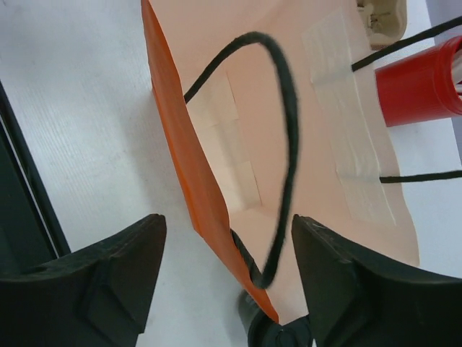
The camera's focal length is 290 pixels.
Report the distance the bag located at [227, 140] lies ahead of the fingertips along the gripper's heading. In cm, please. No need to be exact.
About 23 cm, forward only.
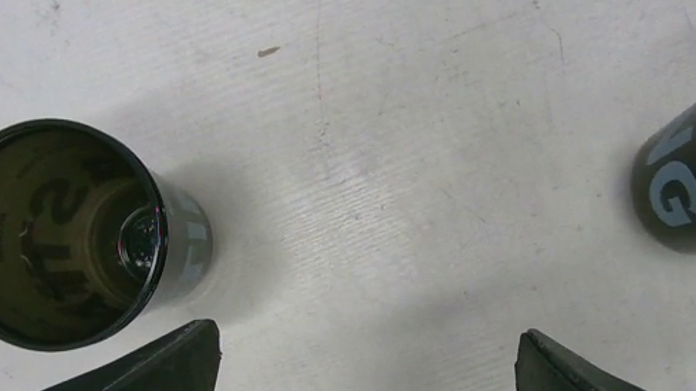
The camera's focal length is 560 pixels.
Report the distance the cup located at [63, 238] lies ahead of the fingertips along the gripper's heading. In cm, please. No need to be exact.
About 10 cm, forward only.
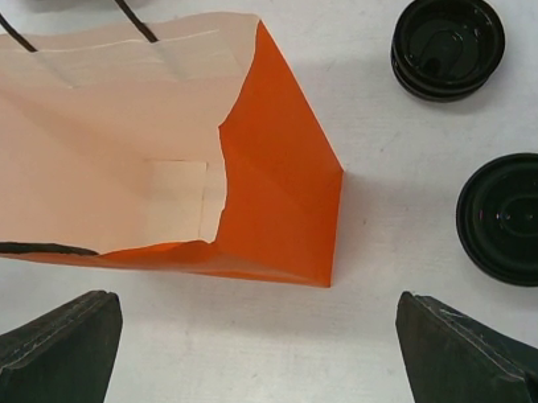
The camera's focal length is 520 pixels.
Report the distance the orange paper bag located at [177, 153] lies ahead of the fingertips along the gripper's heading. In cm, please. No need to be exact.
About 28 cm, forward only.
